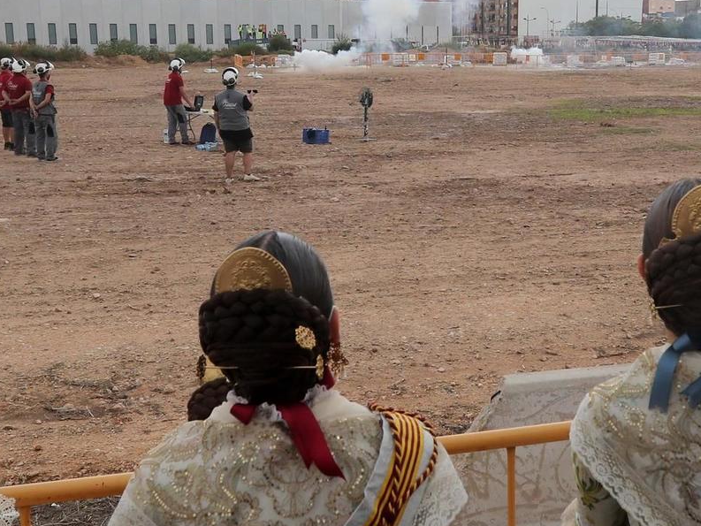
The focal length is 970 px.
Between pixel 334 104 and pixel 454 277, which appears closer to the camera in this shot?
pixel 454 277

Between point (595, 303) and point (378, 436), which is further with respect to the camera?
point (595, 303)

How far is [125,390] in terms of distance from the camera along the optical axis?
7.02 metres

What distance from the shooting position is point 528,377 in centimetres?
443

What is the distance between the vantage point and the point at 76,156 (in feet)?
57.8

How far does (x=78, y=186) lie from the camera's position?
47.6 ft

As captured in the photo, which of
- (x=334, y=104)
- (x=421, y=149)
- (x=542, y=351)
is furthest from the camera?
(x=334, y=104)

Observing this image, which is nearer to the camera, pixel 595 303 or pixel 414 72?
pixel 595 303

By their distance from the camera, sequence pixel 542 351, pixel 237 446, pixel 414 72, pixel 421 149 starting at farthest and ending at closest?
pixel 414 72, pixel 421 149, pixel 542 351, pixel 237 446

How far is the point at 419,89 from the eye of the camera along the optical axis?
114ft

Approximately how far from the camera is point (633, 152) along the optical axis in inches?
695

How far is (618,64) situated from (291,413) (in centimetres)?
5453

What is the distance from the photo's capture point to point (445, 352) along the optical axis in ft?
24.6

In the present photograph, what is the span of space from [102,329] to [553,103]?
73.8 ft

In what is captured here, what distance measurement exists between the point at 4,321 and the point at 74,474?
3.24 m

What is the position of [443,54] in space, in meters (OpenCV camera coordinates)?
(6.15, -13.75, 62.45)

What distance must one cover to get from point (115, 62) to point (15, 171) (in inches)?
1523

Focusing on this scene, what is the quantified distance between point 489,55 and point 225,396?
59159mm

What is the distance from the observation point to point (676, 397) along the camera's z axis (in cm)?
191

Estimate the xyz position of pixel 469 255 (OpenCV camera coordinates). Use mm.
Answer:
(1285, -84, 10235)

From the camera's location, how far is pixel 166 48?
230 feet

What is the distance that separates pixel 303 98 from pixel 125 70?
64.3 feet

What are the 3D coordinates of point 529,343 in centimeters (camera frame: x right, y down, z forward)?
(142, 63, 758)
